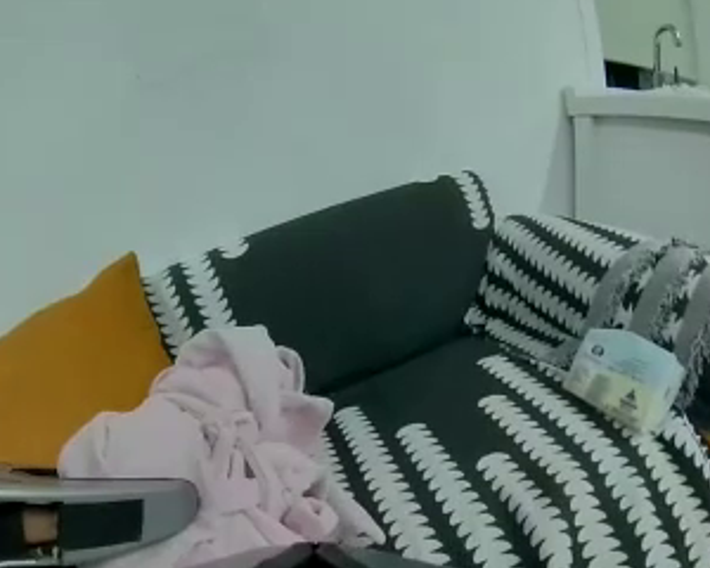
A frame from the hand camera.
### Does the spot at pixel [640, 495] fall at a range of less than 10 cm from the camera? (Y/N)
N

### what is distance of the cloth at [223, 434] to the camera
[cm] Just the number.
17.7

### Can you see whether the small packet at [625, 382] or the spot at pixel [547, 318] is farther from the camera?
spot at pixel [547, 318]

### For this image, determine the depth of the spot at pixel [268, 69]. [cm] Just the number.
52.3

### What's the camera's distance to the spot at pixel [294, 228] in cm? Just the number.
56.6

